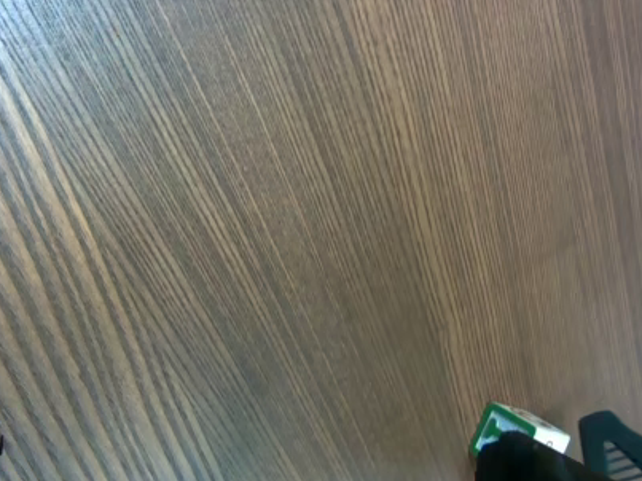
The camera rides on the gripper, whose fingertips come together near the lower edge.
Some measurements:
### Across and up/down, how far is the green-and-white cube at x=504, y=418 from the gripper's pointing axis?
13.3 centimeters right / 11.2 centimeters down.

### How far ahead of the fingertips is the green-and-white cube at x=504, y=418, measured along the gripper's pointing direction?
Approx. 13.7 centimeters.

